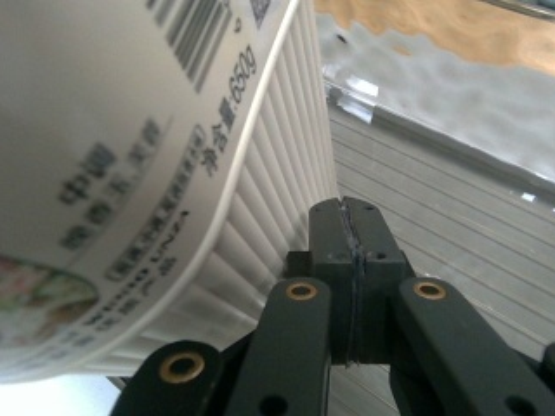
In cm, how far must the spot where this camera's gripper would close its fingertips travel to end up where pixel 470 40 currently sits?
8.9

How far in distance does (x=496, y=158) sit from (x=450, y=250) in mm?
52

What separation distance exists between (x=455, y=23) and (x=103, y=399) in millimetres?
201

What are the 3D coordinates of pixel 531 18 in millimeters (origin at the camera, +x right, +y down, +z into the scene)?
(82, -61, 114)

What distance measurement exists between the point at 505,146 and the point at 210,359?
0.534 ft

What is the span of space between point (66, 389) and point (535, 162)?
0.742ft

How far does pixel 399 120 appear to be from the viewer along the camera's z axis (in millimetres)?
190

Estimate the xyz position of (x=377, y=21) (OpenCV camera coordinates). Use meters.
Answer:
(0.042, -0.078, 0.154)

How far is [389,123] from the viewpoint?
0.190m

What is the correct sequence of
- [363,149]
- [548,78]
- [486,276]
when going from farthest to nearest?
[363,149]
[486,276]
[548,78]

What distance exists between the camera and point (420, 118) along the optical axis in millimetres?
184

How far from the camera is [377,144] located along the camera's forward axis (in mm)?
187

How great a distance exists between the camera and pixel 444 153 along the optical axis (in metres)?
0.177

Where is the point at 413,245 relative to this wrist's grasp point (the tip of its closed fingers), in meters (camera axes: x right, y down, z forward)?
(0.042, 0.010, 0.051)

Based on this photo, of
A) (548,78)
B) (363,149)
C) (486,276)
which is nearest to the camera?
(548,78)

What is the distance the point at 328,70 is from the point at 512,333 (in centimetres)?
15.2

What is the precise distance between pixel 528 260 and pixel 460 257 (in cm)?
2.7

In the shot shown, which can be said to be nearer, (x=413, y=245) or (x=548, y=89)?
(x=548, y=89)

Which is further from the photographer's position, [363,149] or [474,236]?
[363,149]

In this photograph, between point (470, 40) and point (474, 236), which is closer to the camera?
point (470, 40)

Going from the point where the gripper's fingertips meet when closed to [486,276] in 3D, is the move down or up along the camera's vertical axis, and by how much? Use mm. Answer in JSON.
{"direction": "down", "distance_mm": 22}

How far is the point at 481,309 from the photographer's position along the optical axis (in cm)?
14.6

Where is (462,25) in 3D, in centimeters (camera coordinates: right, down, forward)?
(6.7, -6.6, 13.0)

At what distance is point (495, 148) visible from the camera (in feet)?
0.551

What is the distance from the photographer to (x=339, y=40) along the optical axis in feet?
0.583

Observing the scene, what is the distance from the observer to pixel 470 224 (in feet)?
0.527
